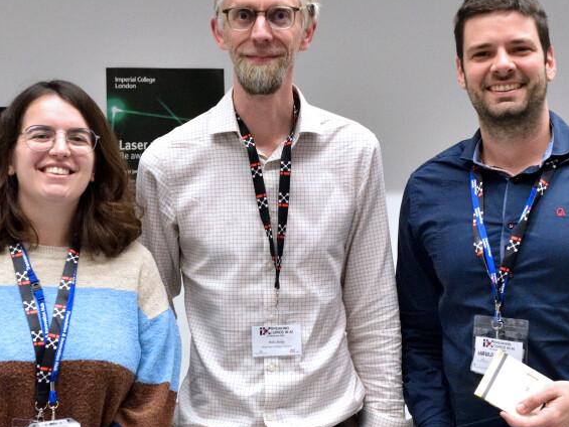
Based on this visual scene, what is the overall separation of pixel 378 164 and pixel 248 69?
1.23 feet

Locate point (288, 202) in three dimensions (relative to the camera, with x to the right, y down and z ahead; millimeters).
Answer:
(8, -22, 1897)

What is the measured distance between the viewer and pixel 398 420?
6.33ft

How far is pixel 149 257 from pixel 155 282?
0.20 ft

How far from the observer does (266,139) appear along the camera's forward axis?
1.94 m

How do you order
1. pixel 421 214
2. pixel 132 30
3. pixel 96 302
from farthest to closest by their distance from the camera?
pixel 132 30, pixel 421 214, pixel 96 302

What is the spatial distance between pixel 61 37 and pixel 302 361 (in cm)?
194

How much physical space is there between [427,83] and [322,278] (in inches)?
79.2

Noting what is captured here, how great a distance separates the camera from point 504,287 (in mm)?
1820

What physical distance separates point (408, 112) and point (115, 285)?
2249 mm

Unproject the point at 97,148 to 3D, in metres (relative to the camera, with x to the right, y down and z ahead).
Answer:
(-0.37, -0.13, 1.81)

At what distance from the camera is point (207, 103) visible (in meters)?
3.47

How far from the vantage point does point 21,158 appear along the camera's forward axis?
5.60 ft

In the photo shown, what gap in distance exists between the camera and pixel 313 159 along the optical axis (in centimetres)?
193

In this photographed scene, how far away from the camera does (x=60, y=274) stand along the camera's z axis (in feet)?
5.50

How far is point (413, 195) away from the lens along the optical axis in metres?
2.03

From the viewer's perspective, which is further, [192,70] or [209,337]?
[192,70]

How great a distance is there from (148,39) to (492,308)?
6.64ft

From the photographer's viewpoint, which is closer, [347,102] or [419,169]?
[419,169]

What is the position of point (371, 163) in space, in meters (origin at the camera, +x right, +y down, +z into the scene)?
(0.19, -0.11, 1.97)

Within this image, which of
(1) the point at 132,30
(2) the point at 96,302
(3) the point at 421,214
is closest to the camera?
(2) the point at 96,302

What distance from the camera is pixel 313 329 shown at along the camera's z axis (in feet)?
6.13

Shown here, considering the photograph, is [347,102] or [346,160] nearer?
[346,160]
